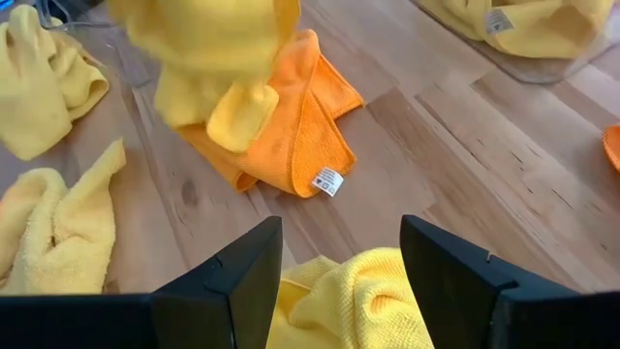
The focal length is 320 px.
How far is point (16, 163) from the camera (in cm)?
41.8
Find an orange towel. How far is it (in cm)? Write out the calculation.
Position in the image: (291, 126)
Endpoints: (226, 180), (347, 82)
Size in pixels = √((347 − 226)² + (180 − 82)²) = 156 px
Actual size ≈ 15.7 cm
Depth = focal length × actual size / size in pixels = 320 × 15.7 / 156 = 32.2 cm
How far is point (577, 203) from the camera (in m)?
0.24
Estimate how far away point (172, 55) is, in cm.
23.8
